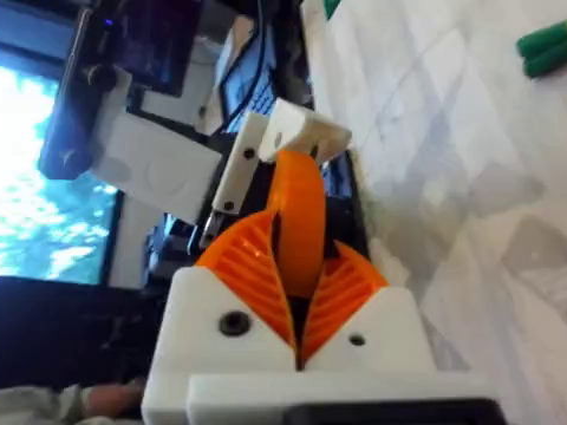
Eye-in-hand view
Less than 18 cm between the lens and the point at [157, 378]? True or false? true
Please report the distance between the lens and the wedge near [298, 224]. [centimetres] ~18.1 cm
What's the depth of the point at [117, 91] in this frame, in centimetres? ~31.0 cm
